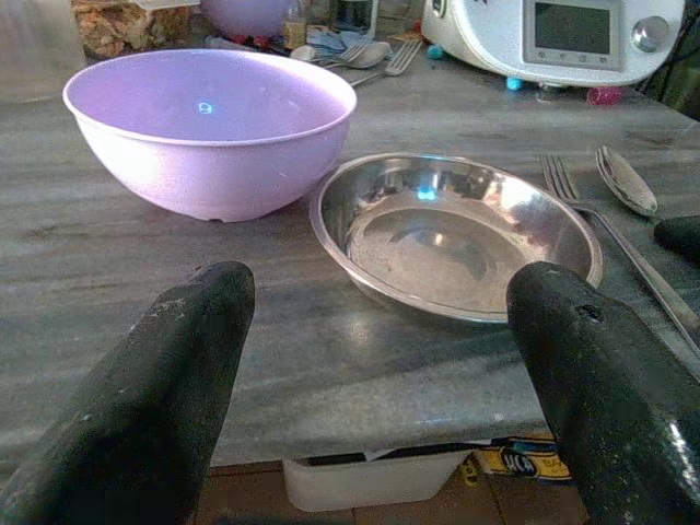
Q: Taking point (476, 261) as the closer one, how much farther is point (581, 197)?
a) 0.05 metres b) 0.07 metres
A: b
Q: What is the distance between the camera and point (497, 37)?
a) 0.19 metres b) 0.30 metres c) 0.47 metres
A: c
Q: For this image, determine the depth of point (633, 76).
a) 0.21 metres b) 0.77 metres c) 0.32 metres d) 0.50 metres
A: d
